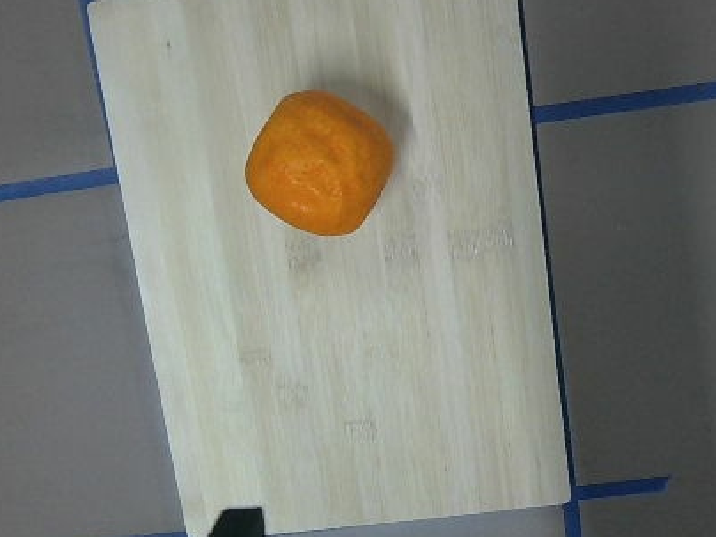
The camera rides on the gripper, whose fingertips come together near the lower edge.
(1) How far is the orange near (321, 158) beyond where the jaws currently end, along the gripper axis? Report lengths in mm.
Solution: That'd be 251 millimeters.
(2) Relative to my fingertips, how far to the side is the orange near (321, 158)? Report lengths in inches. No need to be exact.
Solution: 3 inches left or so.
